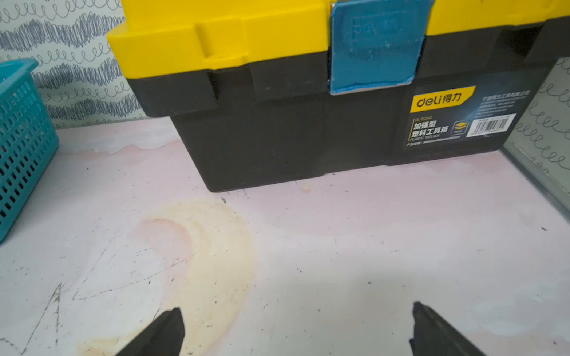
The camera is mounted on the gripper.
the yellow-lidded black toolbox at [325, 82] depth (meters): 0.181
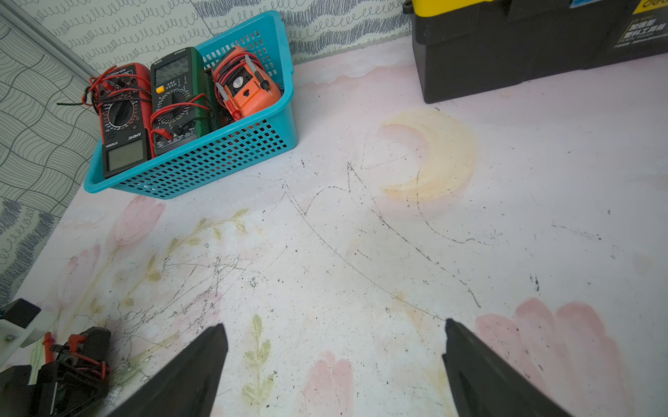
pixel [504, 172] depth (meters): 0.286
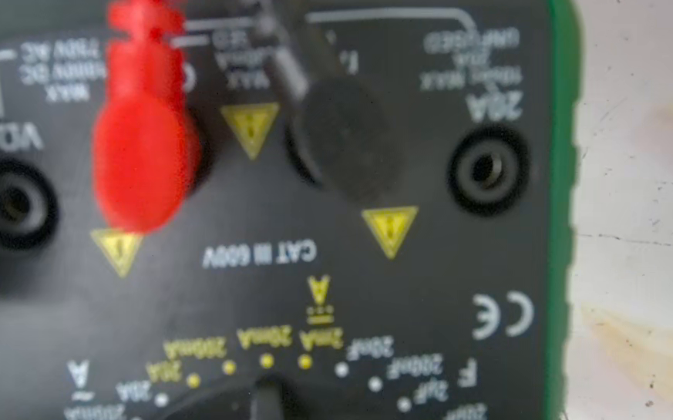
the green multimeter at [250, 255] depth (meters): 0.061
